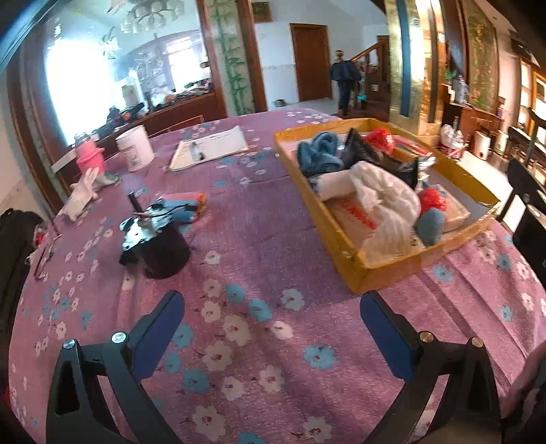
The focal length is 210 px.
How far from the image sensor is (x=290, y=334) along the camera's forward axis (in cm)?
14.5

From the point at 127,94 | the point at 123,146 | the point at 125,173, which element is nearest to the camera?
the point at 123,146

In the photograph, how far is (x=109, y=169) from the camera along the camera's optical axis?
0.478 metres

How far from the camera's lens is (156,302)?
17.6 cm

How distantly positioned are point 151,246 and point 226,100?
130.7 cm

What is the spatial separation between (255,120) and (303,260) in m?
0.538

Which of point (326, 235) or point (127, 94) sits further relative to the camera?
point (127, 94)

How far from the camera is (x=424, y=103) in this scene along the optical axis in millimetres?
1282

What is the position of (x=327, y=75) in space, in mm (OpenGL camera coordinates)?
(1307, 3669, -3856)

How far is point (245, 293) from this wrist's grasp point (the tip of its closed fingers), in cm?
5.6

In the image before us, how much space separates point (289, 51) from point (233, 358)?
5104 mm

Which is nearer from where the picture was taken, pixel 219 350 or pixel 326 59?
pixel 219 350

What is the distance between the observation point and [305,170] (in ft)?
0.769

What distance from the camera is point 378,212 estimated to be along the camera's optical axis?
0.167m

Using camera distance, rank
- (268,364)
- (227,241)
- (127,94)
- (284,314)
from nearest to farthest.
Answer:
(268,364), (284,314), (227,241), (127,94)

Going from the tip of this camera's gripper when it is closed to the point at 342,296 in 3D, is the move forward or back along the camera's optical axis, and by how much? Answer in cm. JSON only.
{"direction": "forward", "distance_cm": 3.1}

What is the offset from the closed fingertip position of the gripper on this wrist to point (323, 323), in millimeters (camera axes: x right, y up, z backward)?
(40, -37, -18)

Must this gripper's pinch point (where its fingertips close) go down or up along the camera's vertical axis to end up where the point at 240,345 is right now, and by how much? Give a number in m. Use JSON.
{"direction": "down", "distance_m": 0.053}

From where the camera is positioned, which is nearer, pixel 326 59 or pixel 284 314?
pixel 284 314

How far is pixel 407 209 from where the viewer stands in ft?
0.525

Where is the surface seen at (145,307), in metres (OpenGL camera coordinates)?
(-0.126, -0.076, -0.171)

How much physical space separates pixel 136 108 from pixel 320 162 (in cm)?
129.2

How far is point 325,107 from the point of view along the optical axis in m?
3.613

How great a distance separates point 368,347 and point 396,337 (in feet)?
0.252

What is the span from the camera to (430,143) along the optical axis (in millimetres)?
1600

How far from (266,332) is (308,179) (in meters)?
0.166

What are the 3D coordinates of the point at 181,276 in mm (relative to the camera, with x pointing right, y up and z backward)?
(-94, -48, -199)
